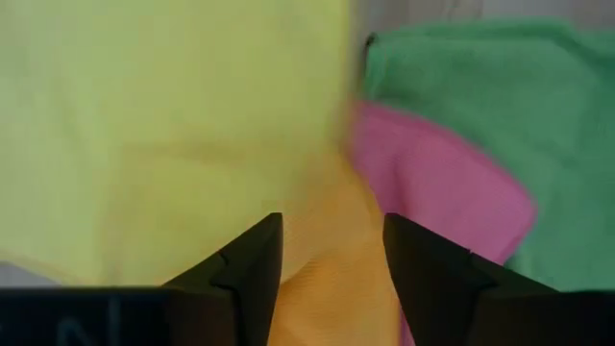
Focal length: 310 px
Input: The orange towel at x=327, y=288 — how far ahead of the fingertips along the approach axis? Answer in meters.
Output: 0.031
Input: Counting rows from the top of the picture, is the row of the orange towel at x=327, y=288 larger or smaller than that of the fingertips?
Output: larger
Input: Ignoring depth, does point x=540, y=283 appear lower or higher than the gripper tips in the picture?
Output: lower
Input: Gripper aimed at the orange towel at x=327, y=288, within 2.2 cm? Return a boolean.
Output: false
